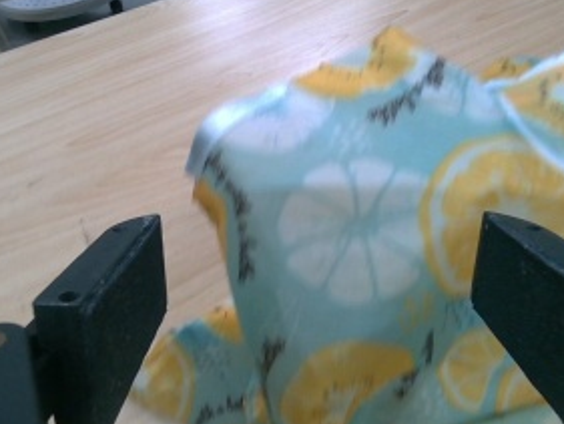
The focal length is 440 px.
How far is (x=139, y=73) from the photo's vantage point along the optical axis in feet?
1.245

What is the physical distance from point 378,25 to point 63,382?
1.339 ft

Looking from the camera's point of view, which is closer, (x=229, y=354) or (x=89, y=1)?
(x=229, y=354)

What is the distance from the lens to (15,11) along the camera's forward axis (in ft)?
5.120

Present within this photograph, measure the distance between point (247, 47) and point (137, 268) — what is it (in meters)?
0.348

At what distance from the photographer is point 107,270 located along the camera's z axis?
0.076 metres

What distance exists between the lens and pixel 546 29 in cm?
37.7

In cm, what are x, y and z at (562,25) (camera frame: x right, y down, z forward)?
(24.4, -16.2, 38.0)

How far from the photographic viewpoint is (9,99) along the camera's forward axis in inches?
14.50

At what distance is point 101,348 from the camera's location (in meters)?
0.070

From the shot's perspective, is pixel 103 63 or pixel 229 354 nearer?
pixel 229 354

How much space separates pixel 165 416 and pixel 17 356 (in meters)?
0.153

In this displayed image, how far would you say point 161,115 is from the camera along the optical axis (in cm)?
33.8

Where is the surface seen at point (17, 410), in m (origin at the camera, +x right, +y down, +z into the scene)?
(-0.032, 0.024, 0.051)

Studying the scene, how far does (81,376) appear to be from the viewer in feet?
0.223

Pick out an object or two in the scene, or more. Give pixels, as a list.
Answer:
- cloth [410, 246]

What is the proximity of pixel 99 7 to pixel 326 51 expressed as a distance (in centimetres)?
162.2

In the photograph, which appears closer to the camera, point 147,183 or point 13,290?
point 13,290
